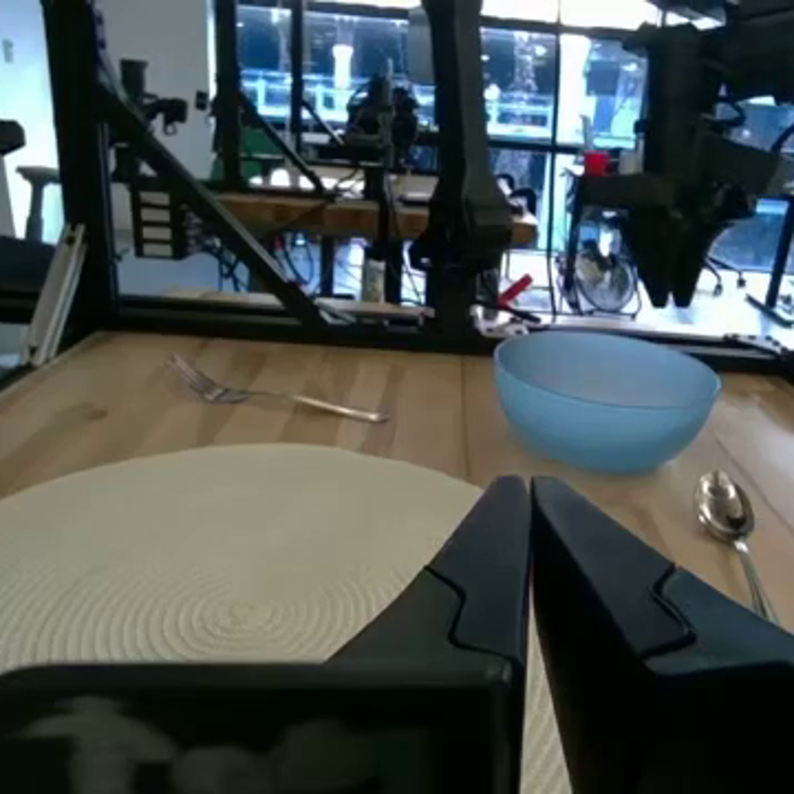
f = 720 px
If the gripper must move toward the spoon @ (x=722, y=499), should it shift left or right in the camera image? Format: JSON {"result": "right"}
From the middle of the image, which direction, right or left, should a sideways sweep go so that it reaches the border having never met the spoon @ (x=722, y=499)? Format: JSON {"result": "left"}
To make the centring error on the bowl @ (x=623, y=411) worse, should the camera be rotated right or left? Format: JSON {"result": "left"}
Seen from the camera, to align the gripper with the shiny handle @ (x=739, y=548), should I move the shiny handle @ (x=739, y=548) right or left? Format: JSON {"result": "left"}
